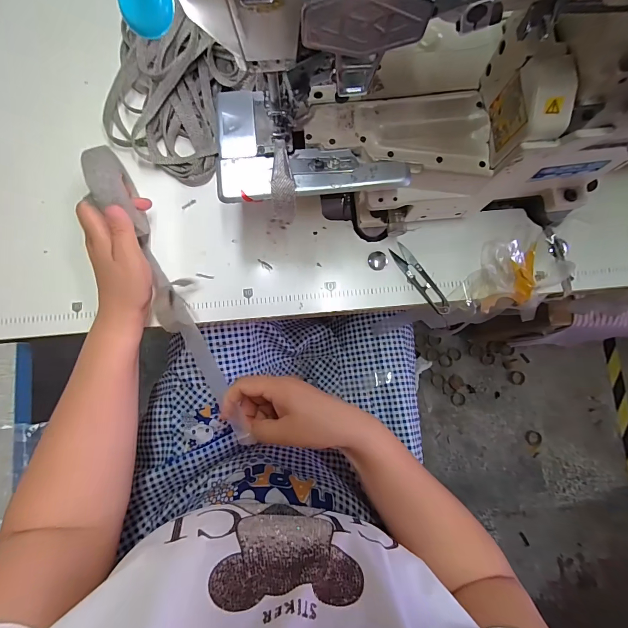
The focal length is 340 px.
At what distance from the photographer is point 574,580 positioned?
3.535 feet

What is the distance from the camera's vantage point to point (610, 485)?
111.4 centimetres

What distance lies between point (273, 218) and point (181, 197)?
0.115m

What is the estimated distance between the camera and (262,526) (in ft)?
0.924

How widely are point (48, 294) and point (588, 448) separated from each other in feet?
4.865

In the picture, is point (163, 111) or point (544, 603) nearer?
point (163, 111)

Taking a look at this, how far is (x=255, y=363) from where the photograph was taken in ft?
1.635

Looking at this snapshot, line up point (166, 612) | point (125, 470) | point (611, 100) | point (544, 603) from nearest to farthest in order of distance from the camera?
1. point (166, 612)
2. point (611, 100)
3. point (125, 470)
4. point (544, 603)

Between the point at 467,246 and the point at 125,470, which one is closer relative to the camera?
the point at 125,470

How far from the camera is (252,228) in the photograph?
0.417 meters

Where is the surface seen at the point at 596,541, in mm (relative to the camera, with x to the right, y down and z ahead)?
(912, 735, 1100)

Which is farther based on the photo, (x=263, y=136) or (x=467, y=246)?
(x=467, y=246)

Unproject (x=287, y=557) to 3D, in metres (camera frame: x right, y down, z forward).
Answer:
(-0.020, 0.184, 0.257)

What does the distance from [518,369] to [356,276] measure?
0.984 meters

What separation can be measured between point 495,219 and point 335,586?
0.411m

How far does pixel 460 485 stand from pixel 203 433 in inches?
37.83

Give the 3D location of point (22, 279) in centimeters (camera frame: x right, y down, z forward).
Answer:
(-34.0, -4.0, 39.7)

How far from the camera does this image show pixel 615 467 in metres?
1.114

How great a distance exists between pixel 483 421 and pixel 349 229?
99.2 cm

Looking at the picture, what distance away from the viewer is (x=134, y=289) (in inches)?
13.08

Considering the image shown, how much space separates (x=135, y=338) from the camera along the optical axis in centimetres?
34.9

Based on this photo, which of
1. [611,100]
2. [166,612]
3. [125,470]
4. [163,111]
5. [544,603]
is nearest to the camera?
[166,612]

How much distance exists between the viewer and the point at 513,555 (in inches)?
41.94
